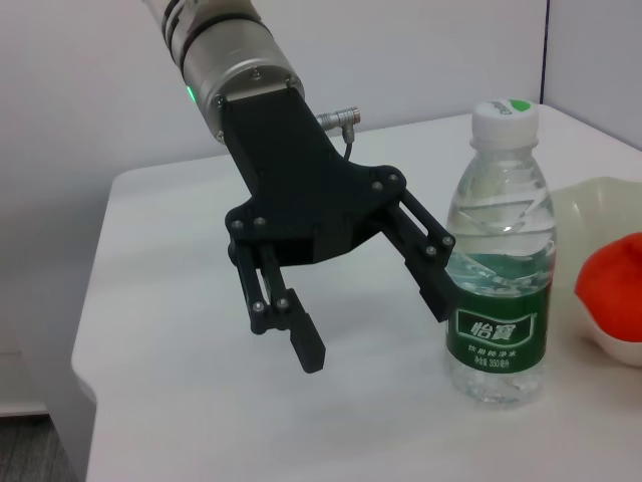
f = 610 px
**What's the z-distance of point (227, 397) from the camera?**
approximately 0.400 m

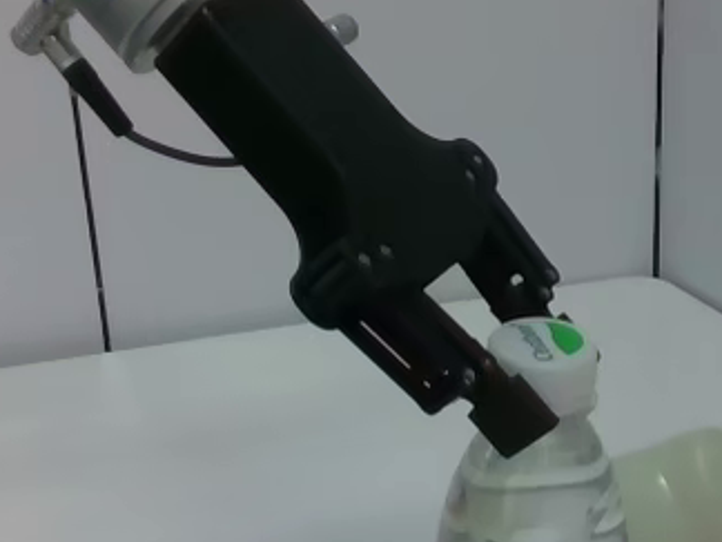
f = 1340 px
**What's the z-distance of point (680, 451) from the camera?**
approximately 0.596 m

